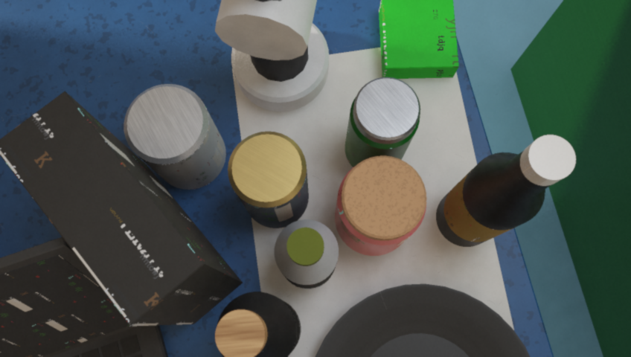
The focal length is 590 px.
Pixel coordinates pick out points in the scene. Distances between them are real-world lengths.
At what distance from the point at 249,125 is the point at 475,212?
0.866 feet

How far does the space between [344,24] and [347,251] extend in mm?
251

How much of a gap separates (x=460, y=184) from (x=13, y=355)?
0.426 metres

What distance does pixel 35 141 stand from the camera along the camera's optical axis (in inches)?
16.19

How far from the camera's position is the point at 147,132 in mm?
512

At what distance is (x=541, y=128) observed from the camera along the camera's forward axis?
131.7 cm

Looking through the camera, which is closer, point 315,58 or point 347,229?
point 347,229

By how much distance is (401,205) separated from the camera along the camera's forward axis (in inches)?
19.44

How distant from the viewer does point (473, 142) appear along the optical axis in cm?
62.4

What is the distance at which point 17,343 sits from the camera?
0.514m

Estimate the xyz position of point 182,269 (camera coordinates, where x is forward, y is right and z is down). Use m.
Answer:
(0.390, -0.087, 0.060)

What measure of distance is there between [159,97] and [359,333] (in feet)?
0.939

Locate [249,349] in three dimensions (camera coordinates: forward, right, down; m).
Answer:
(0.353, -0.039, 0.102)

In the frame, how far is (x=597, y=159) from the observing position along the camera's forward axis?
1.111 m

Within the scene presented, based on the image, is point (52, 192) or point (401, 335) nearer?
point (52, 192)

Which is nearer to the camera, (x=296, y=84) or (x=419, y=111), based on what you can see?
(x=419, y=111)

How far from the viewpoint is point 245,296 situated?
1.458ft
